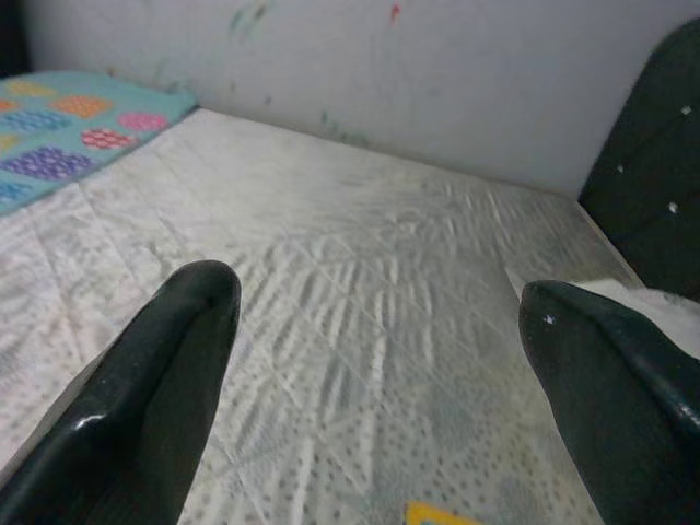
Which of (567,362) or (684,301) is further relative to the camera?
(684,301)

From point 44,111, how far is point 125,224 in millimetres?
563

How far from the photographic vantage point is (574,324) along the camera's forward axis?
81 mm

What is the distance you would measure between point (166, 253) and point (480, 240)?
0.646 meters

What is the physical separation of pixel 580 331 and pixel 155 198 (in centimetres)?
89.4

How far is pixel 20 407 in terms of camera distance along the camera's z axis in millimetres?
449

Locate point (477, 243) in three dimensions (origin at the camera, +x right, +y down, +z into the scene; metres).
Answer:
(0.267, -0.043, 0.975)

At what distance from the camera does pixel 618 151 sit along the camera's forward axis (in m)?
1.184

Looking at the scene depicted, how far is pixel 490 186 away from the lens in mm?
1291

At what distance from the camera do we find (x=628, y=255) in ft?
3.400

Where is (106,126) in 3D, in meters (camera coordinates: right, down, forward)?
(-0.604, -0.334, 1.080)

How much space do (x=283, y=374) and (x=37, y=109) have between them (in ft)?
3.253

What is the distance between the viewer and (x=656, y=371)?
0.064 m

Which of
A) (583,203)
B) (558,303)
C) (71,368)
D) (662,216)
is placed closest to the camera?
(558,303)

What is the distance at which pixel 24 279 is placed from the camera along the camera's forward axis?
60.3 centimetres

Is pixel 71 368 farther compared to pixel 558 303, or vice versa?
pixel 71 368

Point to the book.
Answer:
(438,514)

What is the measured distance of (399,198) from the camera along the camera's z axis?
109.1 cm
